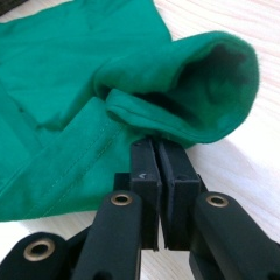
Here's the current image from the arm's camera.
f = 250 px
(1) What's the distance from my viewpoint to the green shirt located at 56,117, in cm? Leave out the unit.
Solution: 20.8
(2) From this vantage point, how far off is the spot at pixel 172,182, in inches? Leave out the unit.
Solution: 3.0
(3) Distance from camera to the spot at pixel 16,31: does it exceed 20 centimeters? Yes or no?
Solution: Yes
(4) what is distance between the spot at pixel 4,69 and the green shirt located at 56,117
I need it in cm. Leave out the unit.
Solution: 9.5
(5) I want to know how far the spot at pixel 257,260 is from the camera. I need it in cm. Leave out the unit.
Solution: 5.0
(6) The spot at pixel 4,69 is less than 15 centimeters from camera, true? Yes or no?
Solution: No
